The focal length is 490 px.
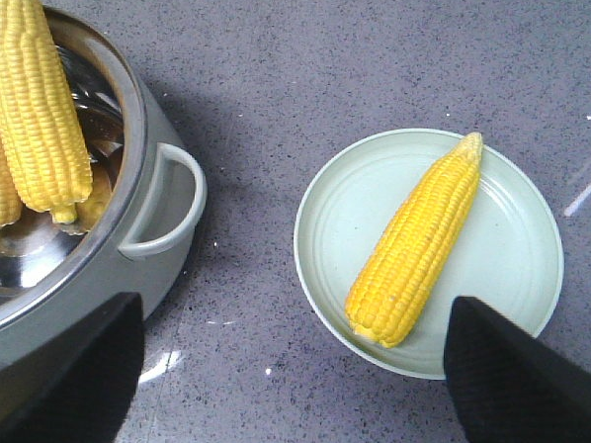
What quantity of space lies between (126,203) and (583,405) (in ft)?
0.833

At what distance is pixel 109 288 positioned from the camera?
29.8 cm

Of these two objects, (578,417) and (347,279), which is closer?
(578,417)

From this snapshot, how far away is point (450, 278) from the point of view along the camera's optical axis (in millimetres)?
384

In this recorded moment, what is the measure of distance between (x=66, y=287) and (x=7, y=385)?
209 mm

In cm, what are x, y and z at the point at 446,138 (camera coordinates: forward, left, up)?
(40.8, -12.6, 6.9)

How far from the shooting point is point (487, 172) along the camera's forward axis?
1.313 ft

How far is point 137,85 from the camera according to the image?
0.309 metres

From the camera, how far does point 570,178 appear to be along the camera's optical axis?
1.371 ft

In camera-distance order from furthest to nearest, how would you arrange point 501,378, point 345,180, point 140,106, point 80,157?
1. point 345,180
2. point 80,157
3. point 140,106
4. point 501,378

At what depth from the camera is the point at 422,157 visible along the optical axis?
0.414 meters

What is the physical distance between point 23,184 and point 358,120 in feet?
0.909

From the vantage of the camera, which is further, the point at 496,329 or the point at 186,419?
the point at 186,419

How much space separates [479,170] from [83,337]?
1.123 feet

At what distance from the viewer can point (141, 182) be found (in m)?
0.287

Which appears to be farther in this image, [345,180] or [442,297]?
[345,180]

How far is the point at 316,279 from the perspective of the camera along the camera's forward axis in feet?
1.240

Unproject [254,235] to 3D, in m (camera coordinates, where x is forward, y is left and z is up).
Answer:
(0.416, 0.035, -0.012)

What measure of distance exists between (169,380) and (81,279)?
5.38 inches

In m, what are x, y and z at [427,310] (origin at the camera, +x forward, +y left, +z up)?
(0.375, -0.100, -0.068)

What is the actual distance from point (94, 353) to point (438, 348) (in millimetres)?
309

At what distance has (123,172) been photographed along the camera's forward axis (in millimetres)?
292

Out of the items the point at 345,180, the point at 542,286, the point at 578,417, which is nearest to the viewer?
the point at 578,417
